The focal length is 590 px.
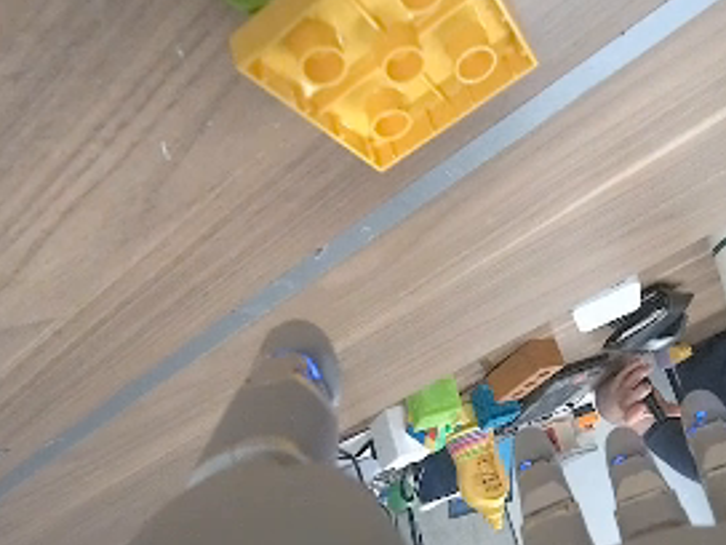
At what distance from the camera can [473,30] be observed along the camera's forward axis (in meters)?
0.181

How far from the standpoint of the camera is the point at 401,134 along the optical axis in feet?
0.672

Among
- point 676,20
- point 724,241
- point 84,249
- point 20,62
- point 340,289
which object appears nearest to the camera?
point 20,62

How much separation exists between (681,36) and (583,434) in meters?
2.070

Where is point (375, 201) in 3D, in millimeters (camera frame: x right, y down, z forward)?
(8, -30, 299)

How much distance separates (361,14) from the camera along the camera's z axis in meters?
0.171

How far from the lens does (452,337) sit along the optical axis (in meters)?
0.490

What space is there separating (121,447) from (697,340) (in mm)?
1033

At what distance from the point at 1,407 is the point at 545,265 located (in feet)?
1.120

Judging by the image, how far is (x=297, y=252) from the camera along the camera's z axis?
31.9 cm

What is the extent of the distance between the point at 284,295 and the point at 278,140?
12.0 centimetres

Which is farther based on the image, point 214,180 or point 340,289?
point 340,289

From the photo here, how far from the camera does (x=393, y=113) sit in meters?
0.197

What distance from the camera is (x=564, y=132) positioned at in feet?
0.934

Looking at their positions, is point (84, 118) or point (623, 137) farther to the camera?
point (623, 137)

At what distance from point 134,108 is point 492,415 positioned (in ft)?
2.352

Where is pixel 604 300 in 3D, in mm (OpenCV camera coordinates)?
(256, 25, 594)

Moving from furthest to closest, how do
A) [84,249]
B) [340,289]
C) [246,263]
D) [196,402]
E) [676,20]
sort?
[196,402], [340,289], [246,263], [84,249], [676,20]

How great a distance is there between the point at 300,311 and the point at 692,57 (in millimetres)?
246

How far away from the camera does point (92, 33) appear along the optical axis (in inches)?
7.82

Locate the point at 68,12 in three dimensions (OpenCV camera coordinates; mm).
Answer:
(-74, -61, 192)

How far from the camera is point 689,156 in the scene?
0.333 m

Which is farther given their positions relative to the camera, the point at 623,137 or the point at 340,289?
the point at 340,289
